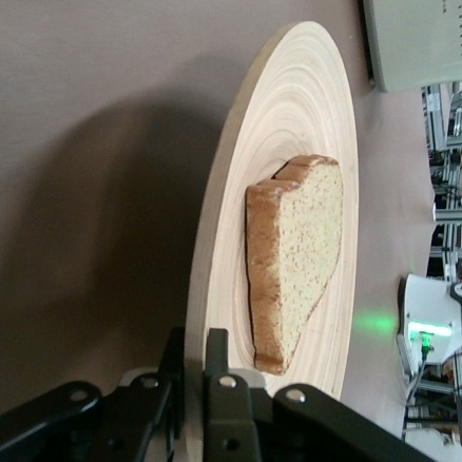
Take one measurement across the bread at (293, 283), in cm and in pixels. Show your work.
Actual size ≈ 11.1 cm
Edge pixels: (293, 158), (293, 355)
Apparent size = 355 - 158 = 197 px
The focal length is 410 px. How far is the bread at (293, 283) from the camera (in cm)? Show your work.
Distance from the camera = focal length * actual size / apparent size = 410 * 11.1 / 197 = 23.1 cm
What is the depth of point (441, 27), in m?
0.612
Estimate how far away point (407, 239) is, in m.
0.968
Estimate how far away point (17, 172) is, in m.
0.170
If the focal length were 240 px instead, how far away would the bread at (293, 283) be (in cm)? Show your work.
Distance from the camera = focal length * actual size / apparent size = 240 * 11.1 / 197 = 13.5 cm
